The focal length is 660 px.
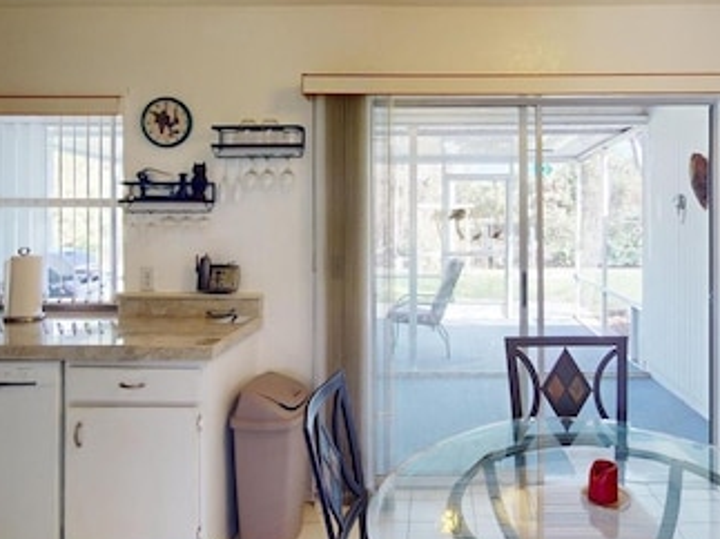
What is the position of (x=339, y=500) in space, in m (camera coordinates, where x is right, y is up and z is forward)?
(-0.06, -0.68, 2.08)

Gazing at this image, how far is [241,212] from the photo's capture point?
135 inches

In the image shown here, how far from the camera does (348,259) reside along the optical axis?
3362 millimetres

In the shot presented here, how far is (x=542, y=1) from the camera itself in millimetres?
3176

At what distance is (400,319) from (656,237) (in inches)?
78.7

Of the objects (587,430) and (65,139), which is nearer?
(587,430)

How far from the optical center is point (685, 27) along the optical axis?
3.28m

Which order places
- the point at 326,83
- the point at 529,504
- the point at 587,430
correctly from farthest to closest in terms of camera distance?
the point at 326,83 → the point at 587,430 → the point at 529,504

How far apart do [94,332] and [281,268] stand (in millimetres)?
963

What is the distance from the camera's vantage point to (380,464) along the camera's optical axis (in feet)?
11.5

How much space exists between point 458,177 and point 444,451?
160cm

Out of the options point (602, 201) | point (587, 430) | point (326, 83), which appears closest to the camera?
point (587, 430)

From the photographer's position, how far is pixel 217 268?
3.40 m

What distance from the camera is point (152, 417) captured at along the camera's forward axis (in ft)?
8.88

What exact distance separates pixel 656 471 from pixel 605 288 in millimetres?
1958

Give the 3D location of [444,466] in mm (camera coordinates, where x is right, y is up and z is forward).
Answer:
(281, -649, 2308)

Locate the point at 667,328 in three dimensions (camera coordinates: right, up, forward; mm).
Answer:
(2060, -378, 4564)

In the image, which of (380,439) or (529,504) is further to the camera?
(380,439)

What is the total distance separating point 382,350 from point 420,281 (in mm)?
424

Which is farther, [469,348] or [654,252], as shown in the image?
[654,252]

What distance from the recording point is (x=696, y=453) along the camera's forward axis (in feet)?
8.12

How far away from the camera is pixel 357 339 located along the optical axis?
3.39 metres

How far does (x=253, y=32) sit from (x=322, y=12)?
37 centimetres
